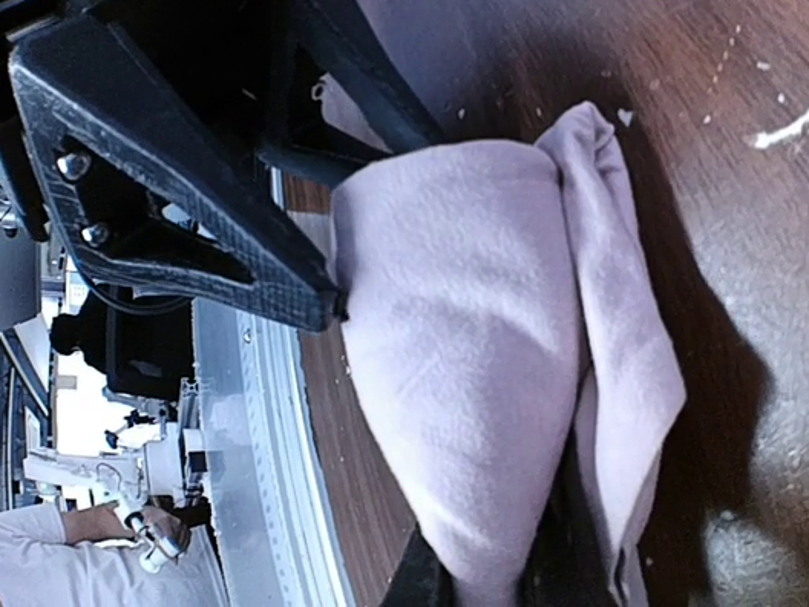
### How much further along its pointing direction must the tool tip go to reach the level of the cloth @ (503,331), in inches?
0.3 in

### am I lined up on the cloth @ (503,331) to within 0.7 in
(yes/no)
no

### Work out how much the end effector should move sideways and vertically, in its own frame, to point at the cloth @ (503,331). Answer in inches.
right by 0.1 in, up by 1.5 in

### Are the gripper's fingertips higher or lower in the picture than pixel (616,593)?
higher

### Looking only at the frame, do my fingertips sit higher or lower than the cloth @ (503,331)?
lower

